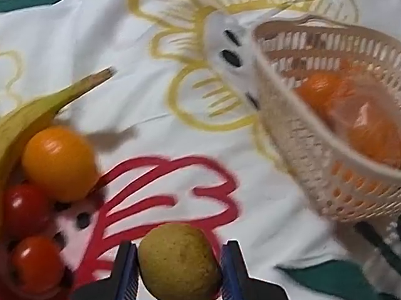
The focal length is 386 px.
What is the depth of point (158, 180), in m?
0.205
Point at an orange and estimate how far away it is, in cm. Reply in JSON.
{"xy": [59, 164], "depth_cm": 19.5}
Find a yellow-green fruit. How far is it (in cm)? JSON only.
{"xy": [180, 274], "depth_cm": 11.0}
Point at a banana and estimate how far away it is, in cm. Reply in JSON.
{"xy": [5, 148], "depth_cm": 19.7}
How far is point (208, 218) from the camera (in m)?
0.190
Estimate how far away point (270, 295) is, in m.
0.093
